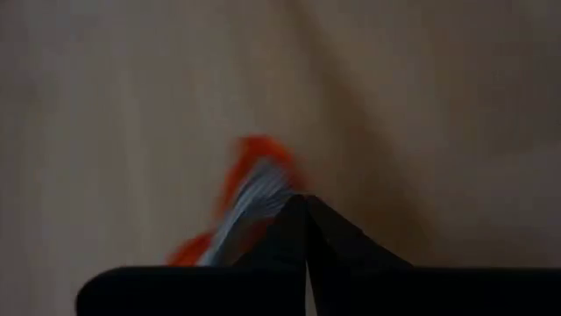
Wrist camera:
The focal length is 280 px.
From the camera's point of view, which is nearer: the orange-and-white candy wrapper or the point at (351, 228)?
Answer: point at (351, 228)
